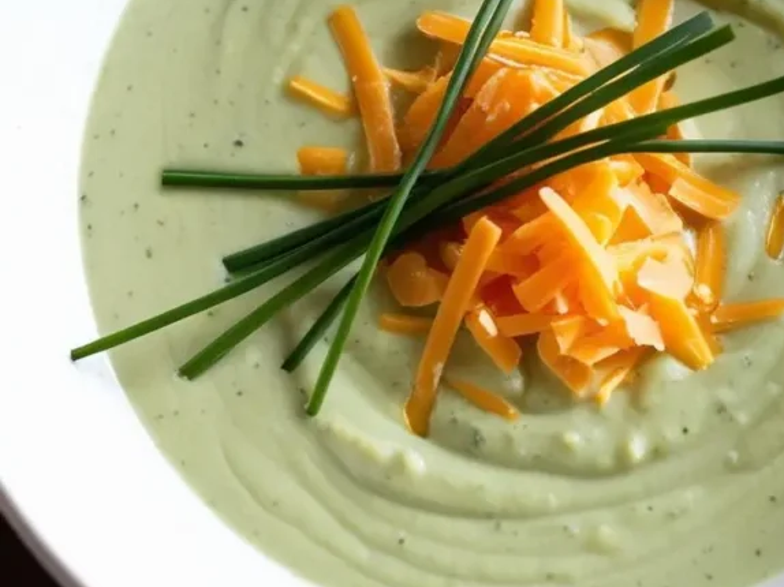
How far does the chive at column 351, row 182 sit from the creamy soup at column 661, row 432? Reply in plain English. About 0.057 meters.
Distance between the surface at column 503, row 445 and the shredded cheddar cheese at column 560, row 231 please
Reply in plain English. Around 0.032 meters.
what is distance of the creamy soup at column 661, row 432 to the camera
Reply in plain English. Roughly 0.340 meters.
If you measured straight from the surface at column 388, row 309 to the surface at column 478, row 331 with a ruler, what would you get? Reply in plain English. approx 0.016 meters
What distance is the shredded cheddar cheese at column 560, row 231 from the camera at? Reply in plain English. 0.337 meters from the camera.
